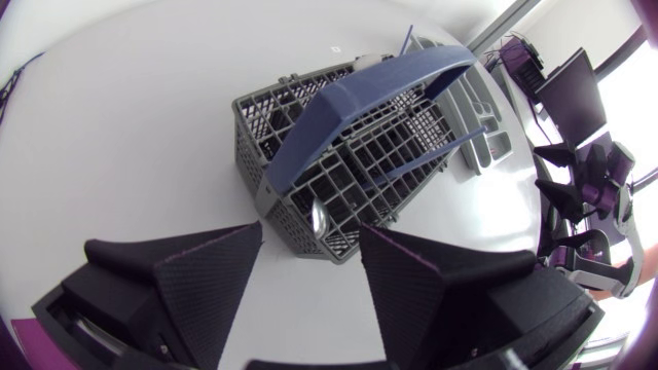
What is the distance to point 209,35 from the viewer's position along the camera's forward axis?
33.1cm

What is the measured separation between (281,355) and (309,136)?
0.258 m

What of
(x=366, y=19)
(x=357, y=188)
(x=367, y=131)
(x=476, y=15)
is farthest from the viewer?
(x=476, y=15)

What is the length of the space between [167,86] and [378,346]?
0.476m

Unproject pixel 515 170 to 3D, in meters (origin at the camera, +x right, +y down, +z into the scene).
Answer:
(0.616, 0.008, 0.540)

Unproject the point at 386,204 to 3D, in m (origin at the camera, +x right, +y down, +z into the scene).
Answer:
(0.054, 0.029, 0.181)

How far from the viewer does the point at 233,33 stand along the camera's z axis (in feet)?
1.147

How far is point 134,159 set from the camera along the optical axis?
226mm

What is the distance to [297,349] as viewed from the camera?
0.214 meters

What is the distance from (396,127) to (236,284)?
200 mm

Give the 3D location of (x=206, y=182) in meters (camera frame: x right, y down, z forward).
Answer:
(-0.134, 0.018, 0.253)

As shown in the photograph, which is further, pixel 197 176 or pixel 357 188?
pixel 197 176

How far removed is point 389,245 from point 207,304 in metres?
0.063

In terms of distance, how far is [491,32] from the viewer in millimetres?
643

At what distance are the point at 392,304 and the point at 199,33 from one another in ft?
1.489

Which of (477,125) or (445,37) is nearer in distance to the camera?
(477,125)

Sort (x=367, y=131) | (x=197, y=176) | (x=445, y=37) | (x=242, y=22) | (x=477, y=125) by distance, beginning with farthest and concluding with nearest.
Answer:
(x=445, y=37), (x=477, y=125), (x=242, y=22), (x=197, y=176), (x=367, y=131)

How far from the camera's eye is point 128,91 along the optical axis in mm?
248

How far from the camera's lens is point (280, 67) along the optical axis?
353 millimetres

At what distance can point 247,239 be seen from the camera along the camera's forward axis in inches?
3.69

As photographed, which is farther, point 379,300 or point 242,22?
point 242,22

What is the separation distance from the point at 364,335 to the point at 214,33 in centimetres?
53.0

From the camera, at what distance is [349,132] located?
0.643ft
